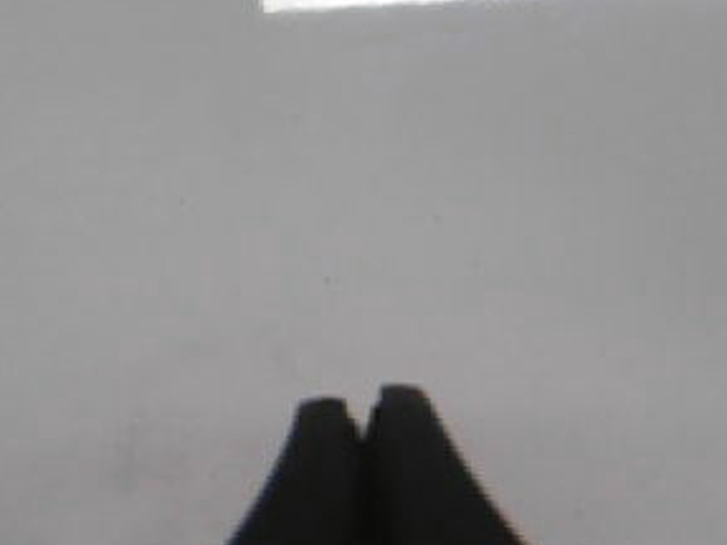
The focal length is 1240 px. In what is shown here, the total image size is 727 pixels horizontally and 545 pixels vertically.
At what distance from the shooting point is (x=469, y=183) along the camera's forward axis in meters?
0.266

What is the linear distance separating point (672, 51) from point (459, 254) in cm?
6.5

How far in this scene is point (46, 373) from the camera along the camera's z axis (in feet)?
0.882

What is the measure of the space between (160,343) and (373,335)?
1.80 inches

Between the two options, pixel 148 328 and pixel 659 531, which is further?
pixel 148 328

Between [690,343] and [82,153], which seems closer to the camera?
[690,343]

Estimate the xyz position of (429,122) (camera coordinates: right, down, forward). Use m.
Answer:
(0.015, -0.033, 0.271)

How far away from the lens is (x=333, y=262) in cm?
26.6

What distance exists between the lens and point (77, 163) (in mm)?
280

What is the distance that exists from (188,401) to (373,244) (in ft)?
0.166

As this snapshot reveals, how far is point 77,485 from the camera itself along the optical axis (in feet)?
0.860

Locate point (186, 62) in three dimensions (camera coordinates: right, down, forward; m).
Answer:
(-0.041, -0.048, 0.282)

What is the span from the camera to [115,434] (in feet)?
0.865

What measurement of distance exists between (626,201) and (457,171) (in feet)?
0.120

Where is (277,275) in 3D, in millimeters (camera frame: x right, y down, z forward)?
(-19, 0, 268)

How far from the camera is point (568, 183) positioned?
26.3 cm

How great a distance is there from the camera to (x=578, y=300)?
0.844ft

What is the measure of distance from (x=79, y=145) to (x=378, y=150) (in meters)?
0.069

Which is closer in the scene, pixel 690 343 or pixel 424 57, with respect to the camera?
pixel 690 343

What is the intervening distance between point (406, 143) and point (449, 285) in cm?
3.3

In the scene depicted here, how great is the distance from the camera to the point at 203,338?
0.874 feet
